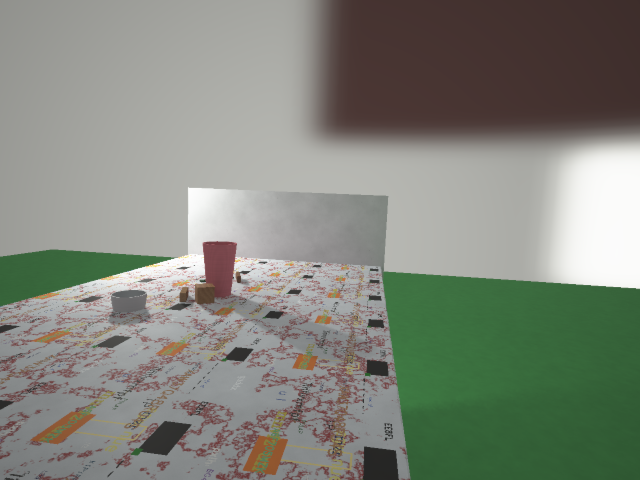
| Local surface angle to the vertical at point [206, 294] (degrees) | 0° |
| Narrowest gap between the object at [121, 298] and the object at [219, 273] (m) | 0.121m |
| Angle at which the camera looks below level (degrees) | 6° |
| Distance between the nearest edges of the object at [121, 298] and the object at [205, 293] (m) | 0.087m |
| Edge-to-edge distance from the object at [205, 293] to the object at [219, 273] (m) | 0.010m |
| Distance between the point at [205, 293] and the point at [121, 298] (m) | 0.143m |
